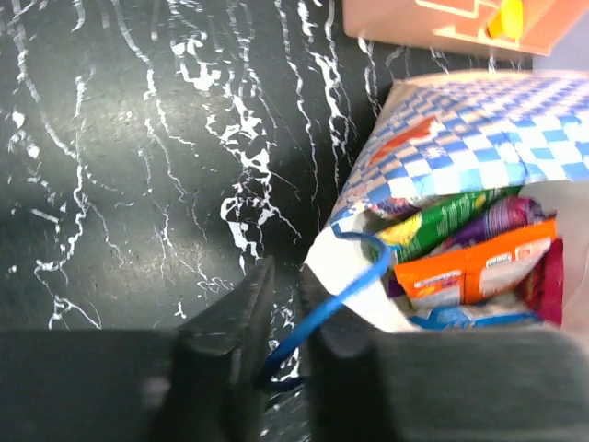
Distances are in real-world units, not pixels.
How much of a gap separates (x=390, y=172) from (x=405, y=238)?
17.1 centimetres

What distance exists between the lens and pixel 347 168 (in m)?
0.383

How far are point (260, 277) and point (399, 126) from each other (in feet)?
0.580

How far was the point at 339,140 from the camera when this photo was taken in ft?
1.226

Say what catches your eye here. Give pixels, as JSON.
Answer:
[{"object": "blue cord handle", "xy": [340, 295]}]

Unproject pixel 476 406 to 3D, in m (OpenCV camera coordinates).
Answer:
(0.016, 0.015, 0.030)

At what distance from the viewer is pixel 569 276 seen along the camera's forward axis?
31.1 cm

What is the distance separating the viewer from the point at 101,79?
0.845 ft

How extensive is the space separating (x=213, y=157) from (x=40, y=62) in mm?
135

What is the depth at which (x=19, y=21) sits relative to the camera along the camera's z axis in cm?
23.0

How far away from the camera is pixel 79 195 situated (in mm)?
260

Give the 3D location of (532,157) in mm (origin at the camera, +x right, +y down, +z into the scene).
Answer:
(122, -33, 178)

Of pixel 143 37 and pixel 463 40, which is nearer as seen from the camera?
pixel 143 37

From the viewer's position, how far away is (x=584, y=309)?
30.1 cm

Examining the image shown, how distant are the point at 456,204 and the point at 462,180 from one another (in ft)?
0.566

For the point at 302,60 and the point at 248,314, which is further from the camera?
the point at 302,60

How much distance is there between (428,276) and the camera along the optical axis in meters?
0.344

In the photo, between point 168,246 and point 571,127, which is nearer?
point 571,127
